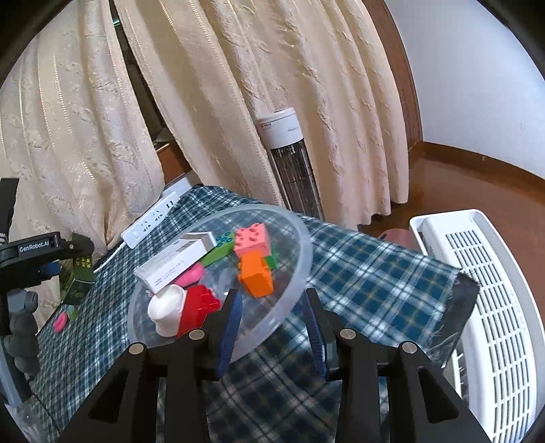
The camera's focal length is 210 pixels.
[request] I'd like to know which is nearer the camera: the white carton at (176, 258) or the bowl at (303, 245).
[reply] bowl
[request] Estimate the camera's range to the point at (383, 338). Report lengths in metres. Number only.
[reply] 0.121
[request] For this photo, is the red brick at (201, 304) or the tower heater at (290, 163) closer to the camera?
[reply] red brick
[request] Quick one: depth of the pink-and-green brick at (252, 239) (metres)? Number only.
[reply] 0.202
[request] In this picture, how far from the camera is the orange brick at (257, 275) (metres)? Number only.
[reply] 0.179
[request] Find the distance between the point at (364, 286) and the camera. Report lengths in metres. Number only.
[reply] 0.160
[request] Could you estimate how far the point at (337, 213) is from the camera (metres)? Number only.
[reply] 0.933
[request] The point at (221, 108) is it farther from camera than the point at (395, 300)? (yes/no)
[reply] Yes
